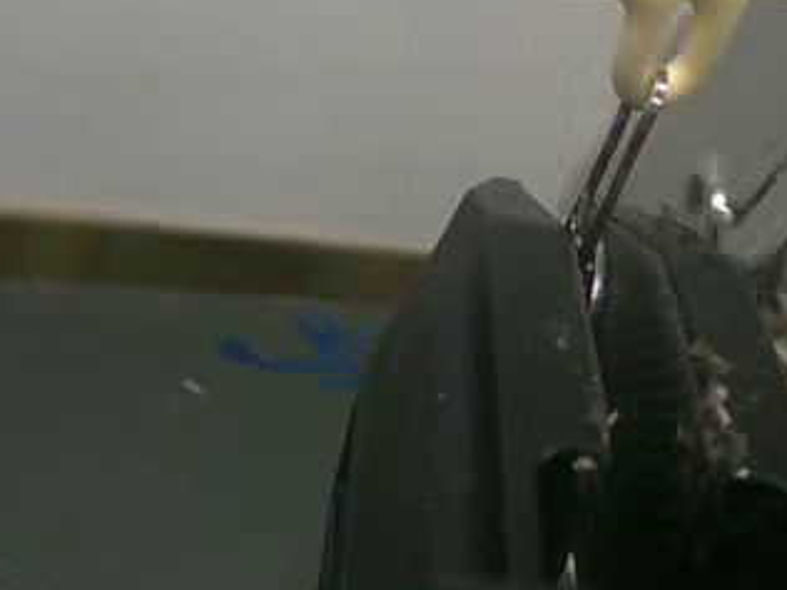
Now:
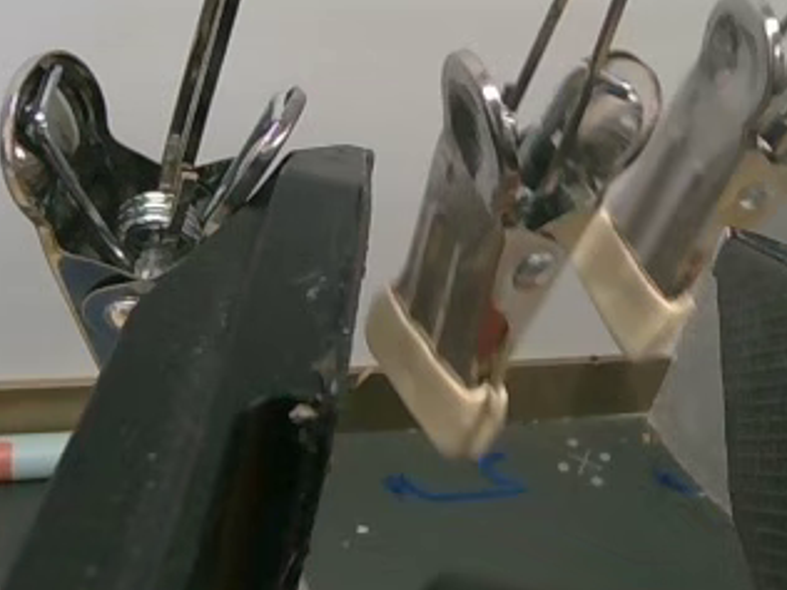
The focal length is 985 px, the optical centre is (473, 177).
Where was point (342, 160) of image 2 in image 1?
moved
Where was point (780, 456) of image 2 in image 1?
on the gripper
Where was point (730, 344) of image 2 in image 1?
on the gripper
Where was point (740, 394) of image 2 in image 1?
on the gripper
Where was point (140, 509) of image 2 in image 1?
on the gripper
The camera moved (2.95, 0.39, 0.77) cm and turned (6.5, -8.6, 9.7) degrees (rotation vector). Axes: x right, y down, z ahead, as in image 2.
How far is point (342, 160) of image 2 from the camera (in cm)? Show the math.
In image 1: it moved, so can't triangulate
Depth ≈ 9.4 cm
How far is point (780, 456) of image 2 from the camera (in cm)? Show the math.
In image 1: it moves with the camera, so can't triangulate
Depth ≈ 8.4 cm
